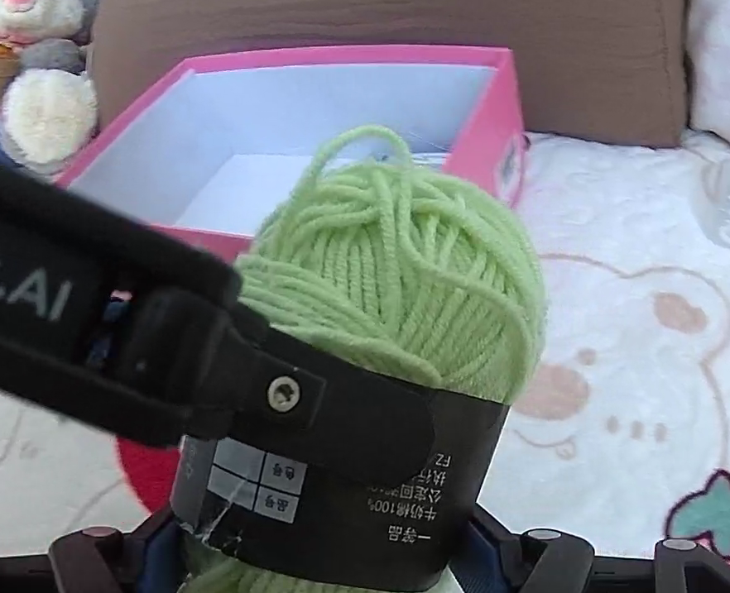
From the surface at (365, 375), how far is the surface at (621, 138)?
Roughly 0.429 m.

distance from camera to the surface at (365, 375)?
About 0.098 m.

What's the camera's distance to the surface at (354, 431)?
Somewhere near 0.097 m.

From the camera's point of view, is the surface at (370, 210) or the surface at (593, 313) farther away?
I'd go with the surface at (593, 313).

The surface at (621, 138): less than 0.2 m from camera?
no

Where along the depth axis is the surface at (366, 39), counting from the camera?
The surface at (366, 39) sits about 0.477 m away.

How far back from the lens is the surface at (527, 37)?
It's about 0.421 m away.

